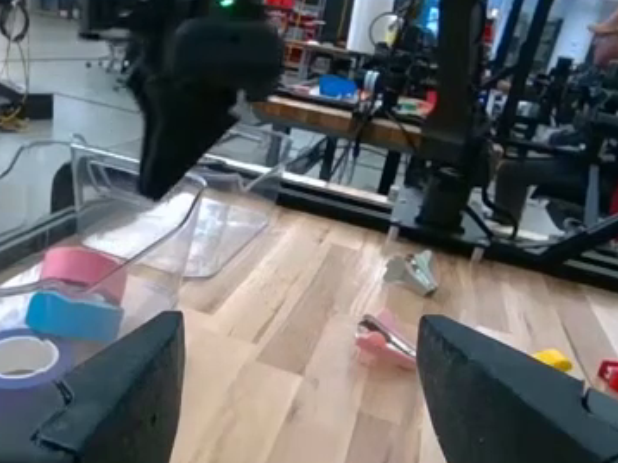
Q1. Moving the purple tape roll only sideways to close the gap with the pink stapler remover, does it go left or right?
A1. right

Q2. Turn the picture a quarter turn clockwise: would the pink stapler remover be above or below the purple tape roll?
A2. below

